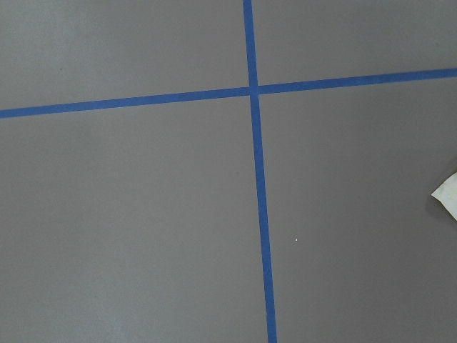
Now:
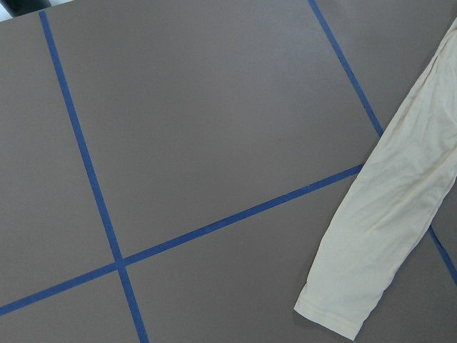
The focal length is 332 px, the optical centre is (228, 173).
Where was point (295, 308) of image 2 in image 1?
[433, 194]
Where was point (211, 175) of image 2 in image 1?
[383, 19]
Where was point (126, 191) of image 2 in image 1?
[280, 12]
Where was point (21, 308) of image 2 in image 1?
[145, 105]
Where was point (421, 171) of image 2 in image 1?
out of view
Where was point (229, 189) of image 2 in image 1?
[400, 41]
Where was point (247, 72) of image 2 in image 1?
out of view
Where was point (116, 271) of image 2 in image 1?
[248, 97]
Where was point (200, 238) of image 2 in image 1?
[348, 88]
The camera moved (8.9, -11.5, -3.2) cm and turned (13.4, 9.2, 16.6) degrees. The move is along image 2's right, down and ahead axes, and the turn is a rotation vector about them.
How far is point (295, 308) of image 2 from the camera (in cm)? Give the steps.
Same point in image 1: (433, 194)
Lens distortion: small
Without the rotation = (433, 194) rotated by (-13.4, -9.2, -16.6) degrees = (378, 219)
Disparity in y = 219 − 308 = -89 px
Pixels from centre = 219 − 173 = 46 px
Depth = (focal length × move down − pixels from centre × move ahead) / disparity = (332 × (-11.5) − 46 × (-3.2)) / (-89) = (-3818 − (-147.2)) / (-89) = -3670.8 / (-89) = 41.2 cm
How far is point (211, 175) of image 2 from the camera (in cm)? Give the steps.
Same point in image 1: (383, 19)
Lens distortion: small
Without the rotation = (383, 19) rotated by (-13.4, -9.2, -16.6) degrees = (280, 85)
Disparity in y = 85 − 175 = -90 px
Pixels from centre = 85 − 173 = -88 px
Depth = (focal length × move down − pixels from centre × move ahead) / disparity = (332 × (-11.5) − (-88) × (-3.2)) / (-90) = (-3818 − 281.6) / (-90) = -4099.6 / (-90) = 45.6 cm
